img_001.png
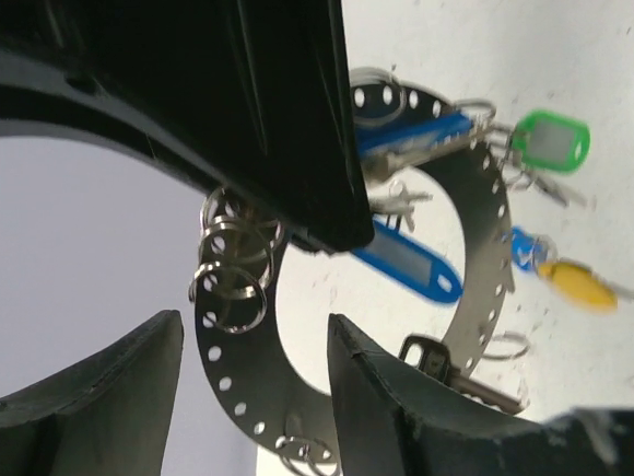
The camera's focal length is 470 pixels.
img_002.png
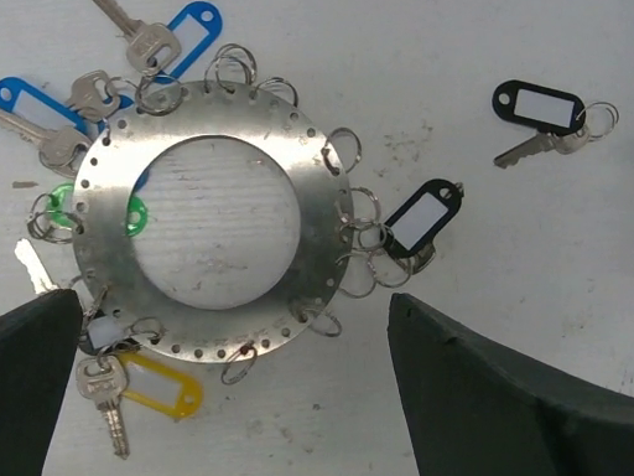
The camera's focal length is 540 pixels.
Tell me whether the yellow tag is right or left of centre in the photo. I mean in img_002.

Left.

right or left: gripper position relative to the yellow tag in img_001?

Left.

